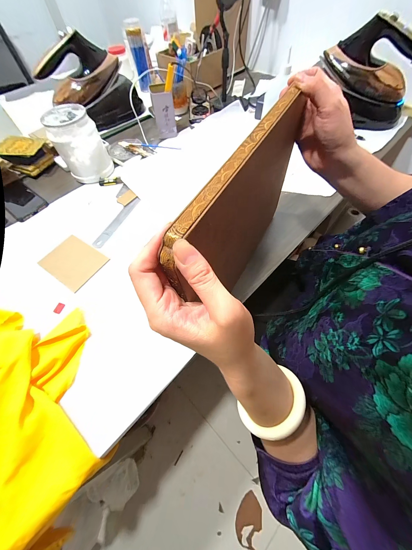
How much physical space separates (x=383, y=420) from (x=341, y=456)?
66 mm

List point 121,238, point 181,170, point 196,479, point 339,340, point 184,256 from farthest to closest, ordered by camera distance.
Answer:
point 196,479
point 181,170
point 121,238
point 339,340
point 184,256

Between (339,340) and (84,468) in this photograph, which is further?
(84,468)

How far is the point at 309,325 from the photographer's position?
288mm

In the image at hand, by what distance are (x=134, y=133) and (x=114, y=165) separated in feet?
0.73

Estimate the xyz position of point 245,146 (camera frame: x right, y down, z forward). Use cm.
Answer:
(3.8, -12.3, 19.3)

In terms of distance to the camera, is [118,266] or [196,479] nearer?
[118,266]

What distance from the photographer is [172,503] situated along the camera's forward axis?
773 millimetres

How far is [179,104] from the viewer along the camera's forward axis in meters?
0.75

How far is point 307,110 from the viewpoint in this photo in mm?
295

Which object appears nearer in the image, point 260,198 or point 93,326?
point 93,326

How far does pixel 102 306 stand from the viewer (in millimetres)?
383

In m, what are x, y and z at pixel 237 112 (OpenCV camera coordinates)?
(0.107, -0.547, 0.676)

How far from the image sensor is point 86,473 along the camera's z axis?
26.4 centimetres

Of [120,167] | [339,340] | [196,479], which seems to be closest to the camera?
[339,340]

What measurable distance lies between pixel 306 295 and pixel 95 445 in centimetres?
44.8

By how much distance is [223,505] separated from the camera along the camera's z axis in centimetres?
75.7

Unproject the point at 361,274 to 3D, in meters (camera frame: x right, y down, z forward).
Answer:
(0.189, 0.000, 0.244)

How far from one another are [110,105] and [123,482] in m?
1.23

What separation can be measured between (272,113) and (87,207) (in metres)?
0.49

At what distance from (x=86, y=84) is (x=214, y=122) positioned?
18.41 inches

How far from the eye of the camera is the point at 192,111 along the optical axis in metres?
0.74

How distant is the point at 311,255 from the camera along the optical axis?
0.44 metres
